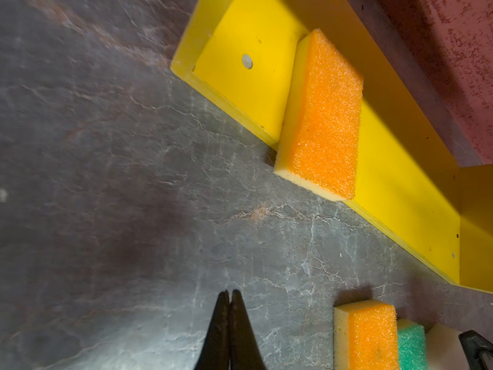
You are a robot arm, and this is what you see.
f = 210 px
### What depth direction, closer to the camera or farther from it, takes the green-topped sponge at 411,332 to the shelved orange sponge at 316,153?
Closer.

### Judging by the image, which way, down or up, should the shelved orange sponge at 316,153 go to reach the green-topped sponge at 411,332?
Down.

### Determine if the shelved orange sponge at 316,153 sits right or left of the green-topped sponge at 411,332 in the picture.
Left.

